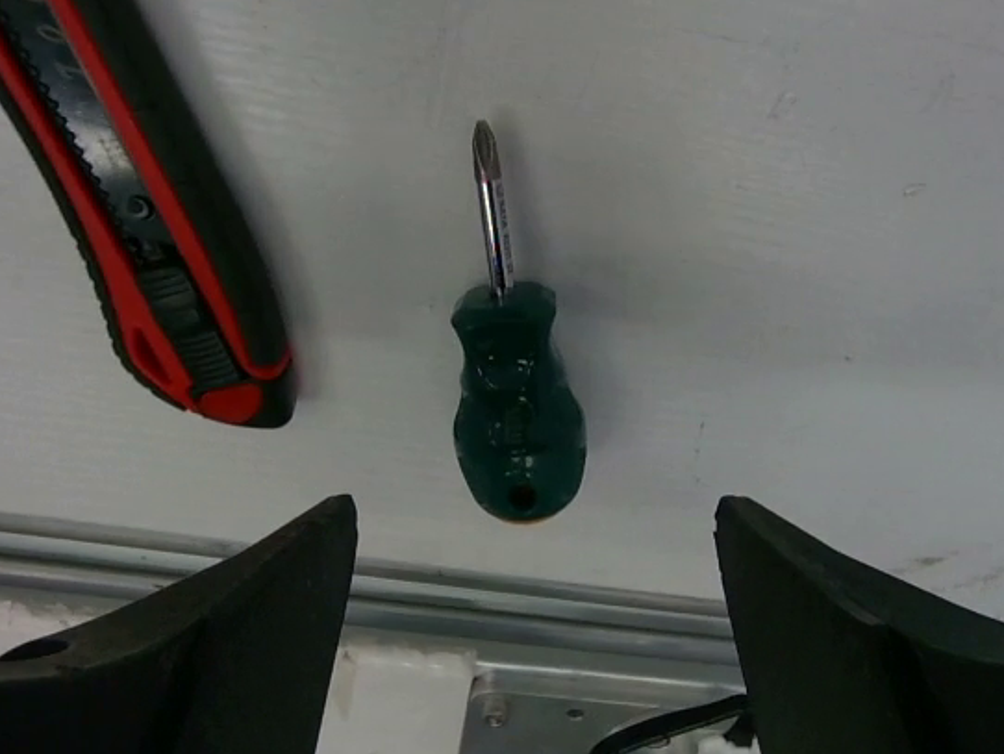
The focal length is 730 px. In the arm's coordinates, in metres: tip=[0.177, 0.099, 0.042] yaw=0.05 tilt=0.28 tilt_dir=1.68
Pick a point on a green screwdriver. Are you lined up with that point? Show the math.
Green screwdriver: at (519, 399)
Where the gripper would land: (534, 448)
Error right in the image: about -0.003 m
Error up in the image: about 0.011 m
Image right, in the arm's axes = (cos(yaw), sin(yaw)) = (cos(0.05), sin(0.05)) = (0.999, 0.050)
Image up, in the arm's axes = (-sin(yaw), cos(yaw)) = (-0.050, 0.999)
Move = error right * image right + error up * image up = -0.003 * (0.999, 0.050) + 0.011 * (-0.050, 0.999) = (-0.004, 0.011) m
Goal = tip + move = (0.177, 0.099) + (-0.004, 0.011) = (0.173, 0.110) m
Length of the move = sqrt((-0.004)^2 + 0.011^2) = 0.012 m
Lined up (within 0.02 m)? 0.012 < 0.02, so yes
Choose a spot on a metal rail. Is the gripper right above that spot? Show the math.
Metal rail: at (497, 593)
Where the gripper would land: (534, 448)
Error right in the image: about -0.013 m
Error up in the image: about -0.085 m
Image right, in the arm's axes = (cos(yaw), sin(yaw)) = (cos(0.05), sin(0.05)) = (0.999, 0.050)
Image up, in the arm's axes = (-sin(yaw), cos(yaw)) = (-0.050, 0.999)
Move = error right * image right + error up * image up = -0.013 * (0.999, 0.050) + (-0.085) * (-0.050, 0.999) = (-0.009, -0.086) m
Goal = tip + move = (0.177, 0.099) + (-0.009, -0.086) = (0.168, 0.013) m
Length of the move = sqrt((-0.009)^2 + (-0.086)^2) = 0.086 m
Lined up (within 0.02 m)? 0.086 >= 0.02, so no
